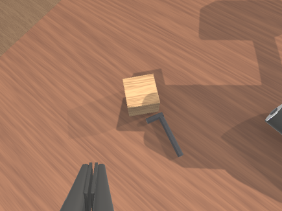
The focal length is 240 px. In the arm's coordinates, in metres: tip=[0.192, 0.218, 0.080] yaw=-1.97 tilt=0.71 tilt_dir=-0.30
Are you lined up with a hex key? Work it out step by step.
Hex key: at (167, 131)
Spot straight below the gripper: (119, 181)
Offset right in the picture ≈ 0.043 m
Offset up in the picture ≈ 0.039 m
Picture right, in the arm's axes = (cos(yaw), sin(yaw)) = (cos(-1.97), sin(-1.97)) = (-0.389, -0.921)
Picture up, in the arm's axes = (-sin(yaw), cos(yaw)) = (0.921, -0.389)
Move = offset right · picture right + offset up · picture up = 0.043 · (-0.389, -0.921) + 0.039 · (0.921, -0.389) = (0.019, -0.055) m
New position = tip + move = (0.192, 0.218) + (0.019, -0.055) = (0.211, 0.163) m
Distance to move = √(0.019² + (-0.055)²) = 0.058 m
Lined up (within 0.02 m)? 0.058 ≥ 0.02, so no
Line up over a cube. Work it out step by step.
Cube: at (141, 95)
Spot straight below the gripper: (119, 181)
Offset right in the picture ≈ 0.023 m
Offset up in the picture ≈ 0.065 m
Picture right, in the arm's axes = (cos(yaw), sin(yaw)) = (cos(-1.97), sin(-1.97)) = (-0.389, -0.921)
Picture up, in the arm's axes = (-sin(yaw), cos(yaw)) = (0.921, -0.389)
Move = offset right · picture right + offset up · picture up = 0.023 · (-0.389, -0.921) + 0.065 · (0.921, -0.389) = (0.051, -0.046) m
New position = tip + move = (0.192, 0.218) + (0.051, -0.046) = (0.243, 0.172) m
Distance to move = √(0.051² + (-0.046)²) = 0.069 m
Lined up already (within 0.02 m)? 0.069 ≥ 0.02, so no
